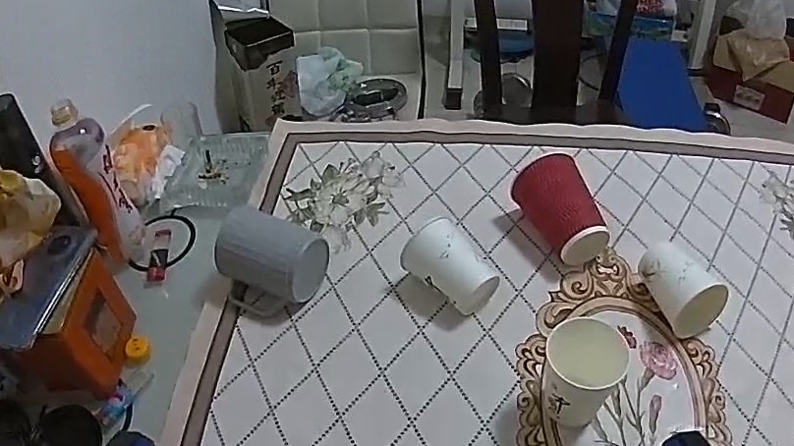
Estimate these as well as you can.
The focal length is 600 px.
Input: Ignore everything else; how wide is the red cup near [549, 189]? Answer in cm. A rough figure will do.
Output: The span of the red cup near [549, 189] from edge to edge is 7 cm.
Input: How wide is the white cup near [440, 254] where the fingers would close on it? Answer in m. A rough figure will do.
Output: To grasp the white cup near [440, 254], the gripper must open about 0.06 m.
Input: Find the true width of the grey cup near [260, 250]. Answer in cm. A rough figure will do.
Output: The estimated width of the grey cup near [260, 250] is 8 cm.
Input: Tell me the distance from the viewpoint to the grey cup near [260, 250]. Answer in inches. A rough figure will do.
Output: The range from the camera to the grey cup near [260, 250] is 24 in.
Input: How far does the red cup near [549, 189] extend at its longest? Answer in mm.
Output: The real-world length of the red cup near [549, 189] comes to approximately 128 mm.
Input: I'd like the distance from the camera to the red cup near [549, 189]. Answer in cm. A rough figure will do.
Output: Seen from the camera, the red cup near [549, 189] lies at a depth of 66 cm.
